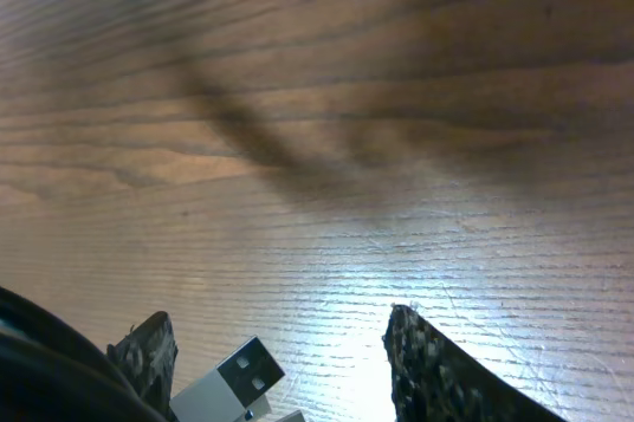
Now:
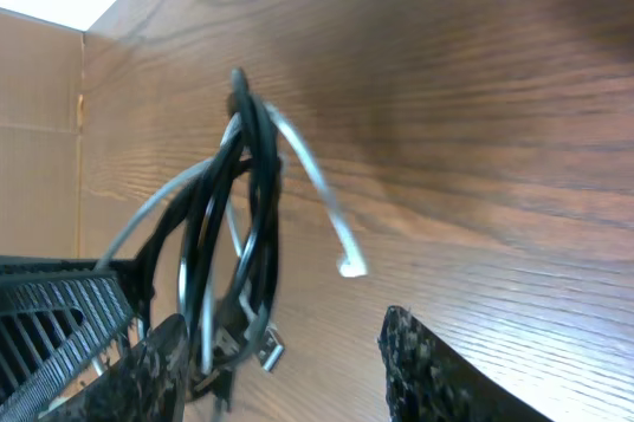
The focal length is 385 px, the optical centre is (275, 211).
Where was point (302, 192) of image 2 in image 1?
[52, 159]
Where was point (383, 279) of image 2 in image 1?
[157, 240]
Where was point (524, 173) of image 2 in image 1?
[267, 79]
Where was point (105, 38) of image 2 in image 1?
out of view
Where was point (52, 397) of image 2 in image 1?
moved
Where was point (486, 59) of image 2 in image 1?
out of view
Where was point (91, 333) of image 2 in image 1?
moved
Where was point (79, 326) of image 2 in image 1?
moved
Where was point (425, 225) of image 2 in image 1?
[186, 164]
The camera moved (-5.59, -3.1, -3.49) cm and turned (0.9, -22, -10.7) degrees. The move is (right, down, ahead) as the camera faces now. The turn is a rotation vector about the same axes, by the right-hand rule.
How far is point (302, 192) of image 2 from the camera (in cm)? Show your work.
Same point in image 1: (52, 159)
Lens distortion: small
With the camera's turn undone = (52, 159) rotated by (-0.9, 22, 10.7) degrees = (231, 148)
Shift in x = 231 - 302 = -71 px
Pixels from centre = 231 - 275 = -44 px
Depth = (focal length · move right - pixels from centre · move ahead) / shift = (385 · (-5.59) - (-44) · (-3.49)) / (-71) = (-2152.15 - 153.56) / (-71) = -2305.71 / (-71) = 32.5 cm
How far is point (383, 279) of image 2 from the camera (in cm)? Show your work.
Same point in image 1: (157, 240)
Lens distortion: small
With the camera's turn undone = (157, 240) rotated by (-0.9, 22, 10.7) degrees = (304, 237)
Shift in x = 304 - 383 = -79 px
Pixels from centre = 304 - 275 = 29 px
Depth = (focal length · move right - pixels from centre · move ahead) / shift = (385 · (-5.59) - 29 · (-3.49)) / (-79) = (-2152.15 - (-101.21)) / (-79) = -2050.94 / (-79) = 26.0 cm
